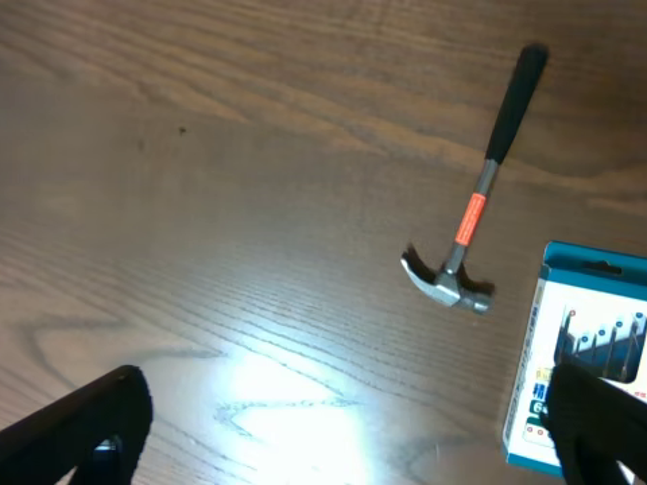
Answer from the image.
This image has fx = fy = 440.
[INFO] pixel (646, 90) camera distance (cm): 28
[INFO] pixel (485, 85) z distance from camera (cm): 30
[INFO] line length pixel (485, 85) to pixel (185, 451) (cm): 36
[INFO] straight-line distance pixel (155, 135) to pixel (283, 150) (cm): 11
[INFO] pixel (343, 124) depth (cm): 32
